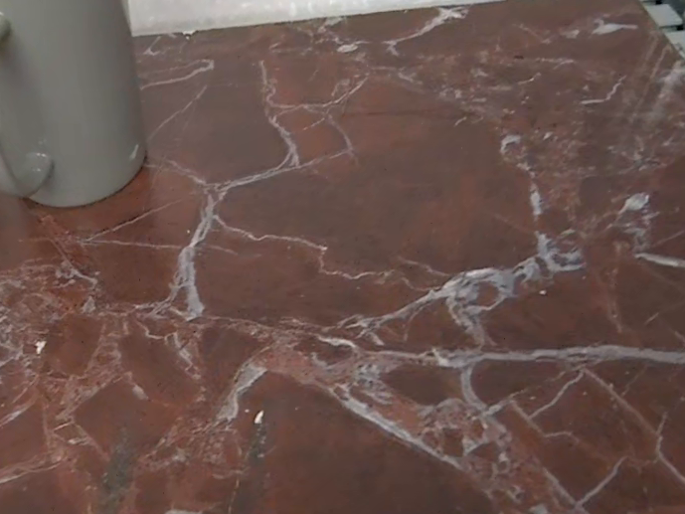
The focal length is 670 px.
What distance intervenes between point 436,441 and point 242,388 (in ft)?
0.250

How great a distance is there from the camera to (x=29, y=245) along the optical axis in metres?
0.311

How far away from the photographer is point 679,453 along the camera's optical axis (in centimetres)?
27.9

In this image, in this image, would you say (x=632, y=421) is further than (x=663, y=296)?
No

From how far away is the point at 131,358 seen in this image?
276 mm

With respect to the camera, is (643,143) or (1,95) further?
(643,143)

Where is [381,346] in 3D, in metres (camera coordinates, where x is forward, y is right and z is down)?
(0.295, 0.013, 0.036)

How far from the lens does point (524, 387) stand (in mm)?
289

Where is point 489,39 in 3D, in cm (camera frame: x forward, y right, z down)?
(45.1, 7.9, -12.0)

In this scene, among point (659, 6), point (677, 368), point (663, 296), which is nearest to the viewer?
point (677, 368)

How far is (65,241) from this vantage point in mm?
315

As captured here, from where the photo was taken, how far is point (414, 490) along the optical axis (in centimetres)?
25.5

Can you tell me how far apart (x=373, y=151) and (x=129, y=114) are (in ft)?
0.426

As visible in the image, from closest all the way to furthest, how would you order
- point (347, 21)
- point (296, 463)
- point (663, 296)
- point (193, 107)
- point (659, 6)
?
point (296, 463) < point (663, 296) < point (193, 107) < point (347, 21) < point (659, 6)

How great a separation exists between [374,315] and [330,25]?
0.722ft

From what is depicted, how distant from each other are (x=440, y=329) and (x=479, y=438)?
1.92 inches

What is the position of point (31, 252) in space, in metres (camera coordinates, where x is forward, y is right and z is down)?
(0.308, -0.154, -0.003)

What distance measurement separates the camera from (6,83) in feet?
0.892

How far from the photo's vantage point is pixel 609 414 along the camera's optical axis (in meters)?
0.286

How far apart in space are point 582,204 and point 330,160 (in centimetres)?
11.8

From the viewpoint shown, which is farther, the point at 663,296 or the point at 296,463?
the point at 663,296

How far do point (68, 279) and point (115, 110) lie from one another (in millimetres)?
80

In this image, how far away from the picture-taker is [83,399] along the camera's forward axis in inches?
10.23
